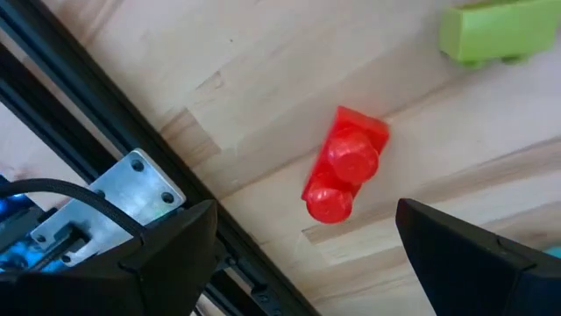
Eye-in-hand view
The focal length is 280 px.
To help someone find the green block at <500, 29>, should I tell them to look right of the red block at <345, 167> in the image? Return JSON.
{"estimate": "yes"}

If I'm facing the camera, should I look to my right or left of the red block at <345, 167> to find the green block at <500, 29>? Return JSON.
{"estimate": "left"}

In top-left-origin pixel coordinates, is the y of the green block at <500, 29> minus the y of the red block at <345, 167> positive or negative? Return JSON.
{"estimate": "negative"}

